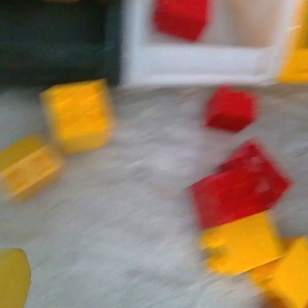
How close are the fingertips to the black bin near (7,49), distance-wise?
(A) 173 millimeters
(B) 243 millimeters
A
